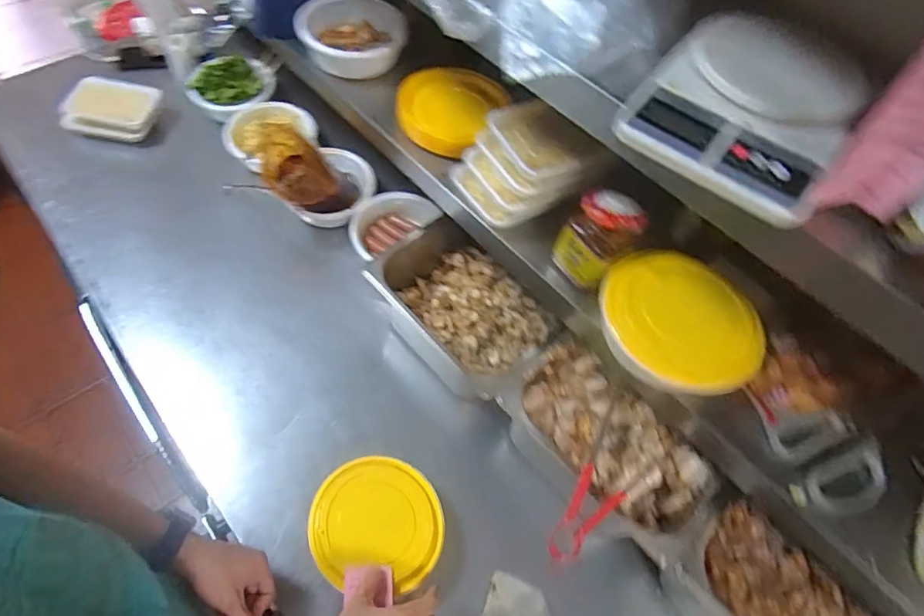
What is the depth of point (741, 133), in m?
0.419
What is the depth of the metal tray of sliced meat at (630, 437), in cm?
70.4
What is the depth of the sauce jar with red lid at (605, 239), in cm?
62.2
